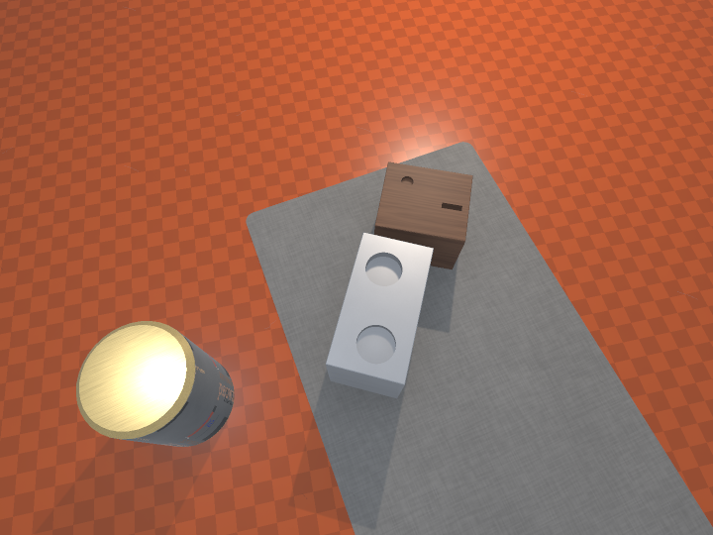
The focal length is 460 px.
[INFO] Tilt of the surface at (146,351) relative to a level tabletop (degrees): 0 deg
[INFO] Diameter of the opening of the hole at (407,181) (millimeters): 11 mm
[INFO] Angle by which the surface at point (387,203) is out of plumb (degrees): 90 deg
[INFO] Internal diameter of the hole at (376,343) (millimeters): 29 mm
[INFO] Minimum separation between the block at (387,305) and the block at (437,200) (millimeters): 13 mm
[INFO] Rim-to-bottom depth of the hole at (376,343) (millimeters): 5 mm
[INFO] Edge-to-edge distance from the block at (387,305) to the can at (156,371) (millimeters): 81 mm
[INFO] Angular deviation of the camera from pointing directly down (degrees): 24 deg
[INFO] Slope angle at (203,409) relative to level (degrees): 90 deg
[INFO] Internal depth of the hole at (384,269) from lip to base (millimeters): 8 mm
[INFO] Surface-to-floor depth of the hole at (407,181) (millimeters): 3 mm
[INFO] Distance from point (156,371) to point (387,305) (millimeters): 165 mm
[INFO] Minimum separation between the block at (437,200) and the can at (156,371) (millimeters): 169 mm
